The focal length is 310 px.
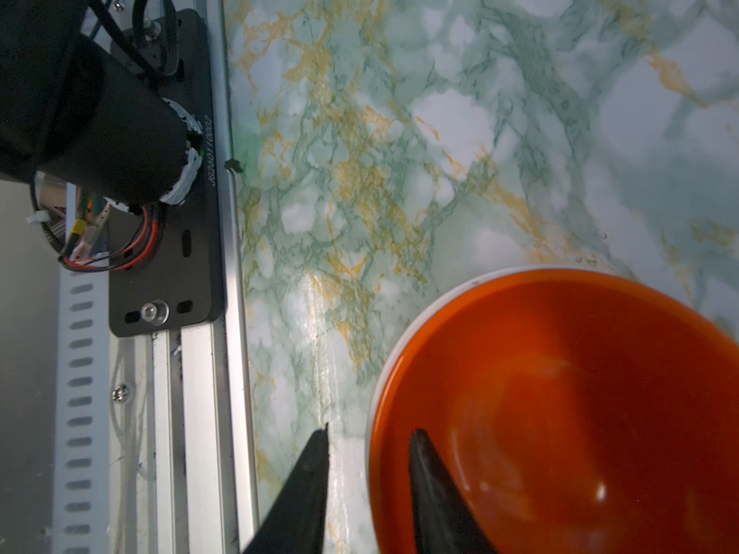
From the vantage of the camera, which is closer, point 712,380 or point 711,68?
point 712,380

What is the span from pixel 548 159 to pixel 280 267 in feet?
0.519

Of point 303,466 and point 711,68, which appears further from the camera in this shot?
point 711,68

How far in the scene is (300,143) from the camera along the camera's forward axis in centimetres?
19.3

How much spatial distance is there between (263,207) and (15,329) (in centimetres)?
18.5

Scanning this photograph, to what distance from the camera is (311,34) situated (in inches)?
8.12

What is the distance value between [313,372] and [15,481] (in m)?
0.196

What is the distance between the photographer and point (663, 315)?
0.313ft

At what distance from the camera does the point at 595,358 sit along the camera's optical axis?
12.2cm

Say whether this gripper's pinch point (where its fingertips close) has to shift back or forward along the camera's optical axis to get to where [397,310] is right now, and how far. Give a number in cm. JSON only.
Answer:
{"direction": "forward", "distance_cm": 7.2}

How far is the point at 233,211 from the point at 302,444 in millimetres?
134

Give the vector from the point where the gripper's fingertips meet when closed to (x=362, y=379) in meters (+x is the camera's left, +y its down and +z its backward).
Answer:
(0.001, 0.002, -0.069)

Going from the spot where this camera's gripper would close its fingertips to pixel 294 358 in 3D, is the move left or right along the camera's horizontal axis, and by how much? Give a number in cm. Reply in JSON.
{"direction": "left", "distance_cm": 3.9}

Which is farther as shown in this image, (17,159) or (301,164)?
(301,164)

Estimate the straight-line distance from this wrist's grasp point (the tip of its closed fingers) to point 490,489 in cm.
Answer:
7.3

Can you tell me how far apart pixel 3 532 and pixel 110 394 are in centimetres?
9.5

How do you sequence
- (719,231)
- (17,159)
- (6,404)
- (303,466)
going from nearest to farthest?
(303,466)
(17,159)
(719,231)
(6,404)

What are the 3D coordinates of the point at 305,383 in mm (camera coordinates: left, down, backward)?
(35, 55, -170)

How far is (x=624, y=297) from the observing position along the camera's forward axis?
0.320 feet

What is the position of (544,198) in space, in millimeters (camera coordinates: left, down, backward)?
(-92, -39, -166)

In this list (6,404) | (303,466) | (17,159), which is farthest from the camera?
(6,404)

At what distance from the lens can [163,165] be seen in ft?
0.540

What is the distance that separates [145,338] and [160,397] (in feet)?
0.113

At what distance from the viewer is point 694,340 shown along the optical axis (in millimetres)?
94

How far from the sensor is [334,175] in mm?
186

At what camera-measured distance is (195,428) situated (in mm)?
173

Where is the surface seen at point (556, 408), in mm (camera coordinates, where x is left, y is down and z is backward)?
(-78, 51, -133)
